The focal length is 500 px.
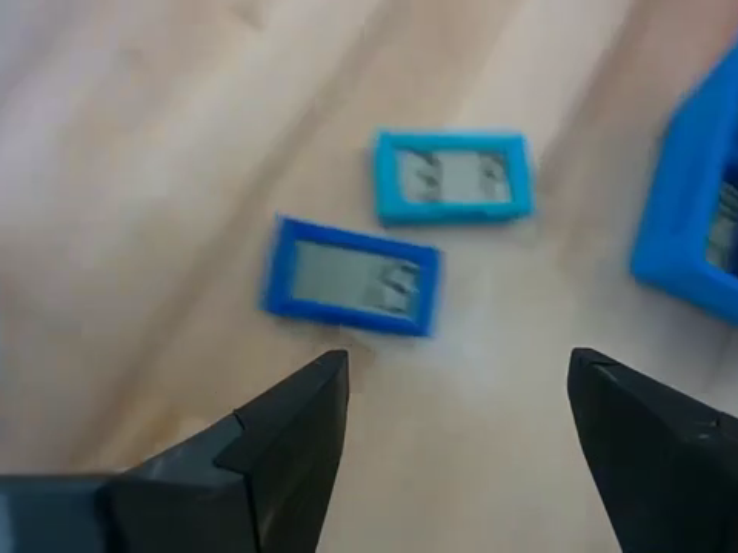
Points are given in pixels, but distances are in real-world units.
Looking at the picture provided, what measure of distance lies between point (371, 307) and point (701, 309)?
15.9 centimetres

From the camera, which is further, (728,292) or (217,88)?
(217,88)

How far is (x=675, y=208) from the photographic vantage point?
0.191 meters

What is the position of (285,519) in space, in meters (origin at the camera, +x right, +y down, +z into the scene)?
(-0.011, 0.034, 0.069)

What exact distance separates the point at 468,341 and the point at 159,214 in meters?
0.129

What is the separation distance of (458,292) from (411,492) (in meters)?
0.081

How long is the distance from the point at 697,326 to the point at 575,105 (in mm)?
118

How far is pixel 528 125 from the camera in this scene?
0.220 metres

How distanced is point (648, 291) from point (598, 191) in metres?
0.051

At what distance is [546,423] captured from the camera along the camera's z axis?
202 mm

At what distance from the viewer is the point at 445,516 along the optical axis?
0.191 m

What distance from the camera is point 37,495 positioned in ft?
0.120

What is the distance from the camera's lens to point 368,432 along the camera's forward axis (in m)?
0.192

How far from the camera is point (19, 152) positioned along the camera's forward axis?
19.0cm

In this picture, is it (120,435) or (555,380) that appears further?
(555,380)

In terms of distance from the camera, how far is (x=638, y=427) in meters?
0.075

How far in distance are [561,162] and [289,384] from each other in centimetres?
18.1

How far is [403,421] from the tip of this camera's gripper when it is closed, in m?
0.094

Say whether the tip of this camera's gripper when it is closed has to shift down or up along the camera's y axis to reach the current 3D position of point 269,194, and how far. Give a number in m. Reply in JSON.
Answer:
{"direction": "up", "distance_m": 0.052}

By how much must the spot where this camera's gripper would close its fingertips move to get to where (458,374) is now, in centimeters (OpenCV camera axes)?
(1.6, 2.0, 9.2)

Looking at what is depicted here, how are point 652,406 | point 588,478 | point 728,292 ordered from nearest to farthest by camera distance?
1. point 652,406
2. point 728,292
3. point 588,478

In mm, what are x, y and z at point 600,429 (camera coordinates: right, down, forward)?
(43, 28, 88)

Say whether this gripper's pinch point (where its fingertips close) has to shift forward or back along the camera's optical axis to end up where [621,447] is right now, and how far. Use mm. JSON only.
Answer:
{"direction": "back", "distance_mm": 27}

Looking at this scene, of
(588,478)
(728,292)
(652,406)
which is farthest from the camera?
(588,478)

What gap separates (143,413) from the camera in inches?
7.21

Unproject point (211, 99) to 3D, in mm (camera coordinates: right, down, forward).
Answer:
(-61, -70, 202)
